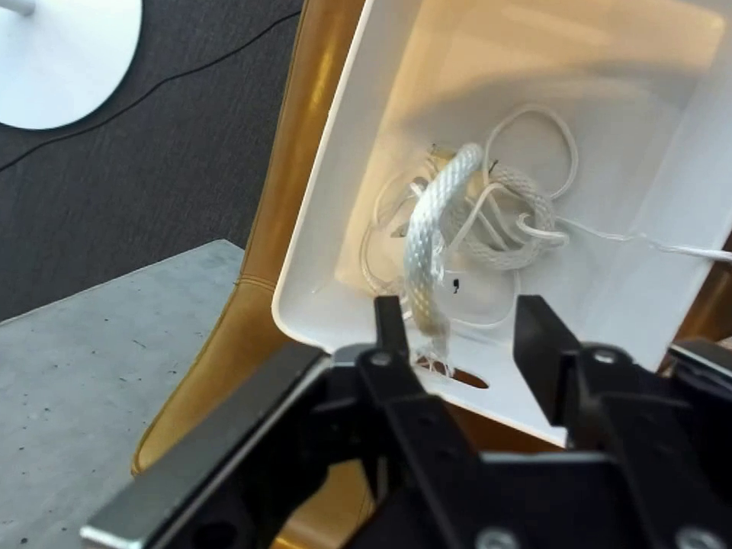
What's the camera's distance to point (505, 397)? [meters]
It's roughly 0.488 m from the lens.

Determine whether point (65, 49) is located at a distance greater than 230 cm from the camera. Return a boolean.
false

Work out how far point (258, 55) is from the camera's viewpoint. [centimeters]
It's roughly 132.9 cm from the lens.

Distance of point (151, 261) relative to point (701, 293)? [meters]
Estimated: 1.280 m.

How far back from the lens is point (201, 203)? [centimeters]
I'd say 142.3 cm.

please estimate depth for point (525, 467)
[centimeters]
Maybe 9.3 cm.

